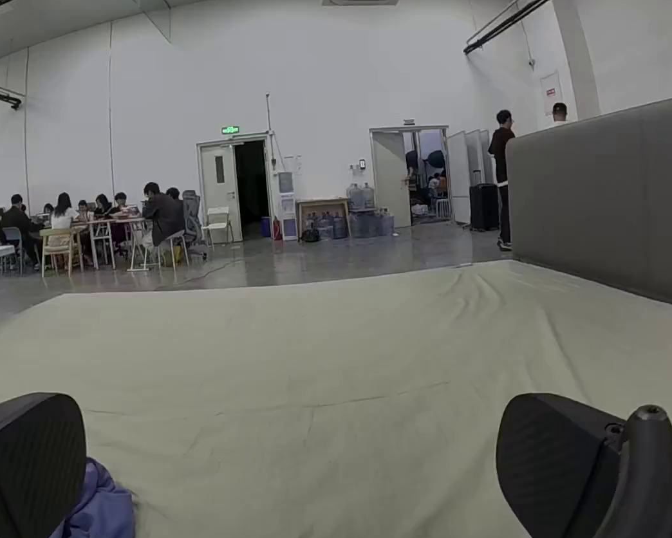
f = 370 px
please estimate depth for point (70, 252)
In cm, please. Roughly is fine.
Point (70, 252) sits about 432 cm away.
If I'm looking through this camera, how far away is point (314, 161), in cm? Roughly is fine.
Point (314, 161) sits about 703 cm away.
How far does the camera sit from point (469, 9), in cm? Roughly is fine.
About 671 cm from the camera.
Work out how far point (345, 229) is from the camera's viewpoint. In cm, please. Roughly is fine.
That's 676 cm.
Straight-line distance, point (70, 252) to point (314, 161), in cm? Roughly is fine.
I'd say 476 cm.
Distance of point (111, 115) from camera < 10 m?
yes
